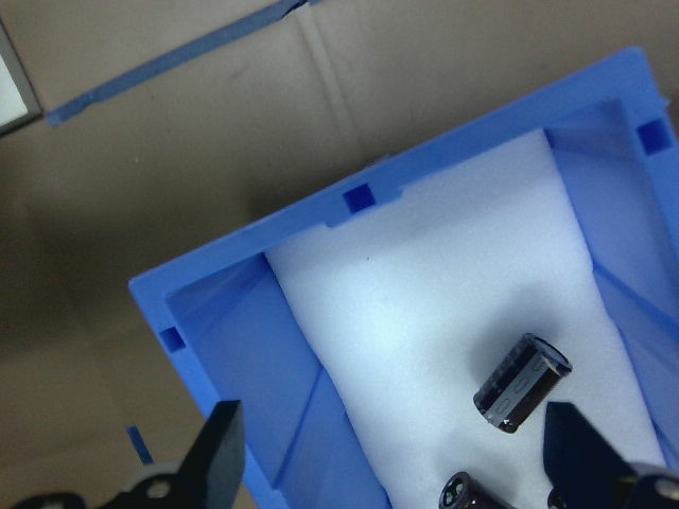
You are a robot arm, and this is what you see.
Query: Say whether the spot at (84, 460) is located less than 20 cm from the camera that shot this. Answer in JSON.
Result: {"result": false}
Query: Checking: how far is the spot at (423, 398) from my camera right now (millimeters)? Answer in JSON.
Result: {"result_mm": 313}
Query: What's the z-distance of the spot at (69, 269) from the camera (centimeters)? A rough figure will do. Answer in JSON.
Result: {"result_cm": 32}
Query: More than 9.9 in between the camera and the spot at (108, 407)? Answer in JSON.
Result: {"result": true}
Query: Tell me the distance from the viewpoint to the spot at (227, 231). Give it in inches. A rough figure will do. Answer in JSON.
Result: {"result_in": 12}
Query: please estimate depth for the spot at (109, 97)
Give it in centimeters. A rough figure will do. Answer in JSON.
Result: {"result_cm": 29}
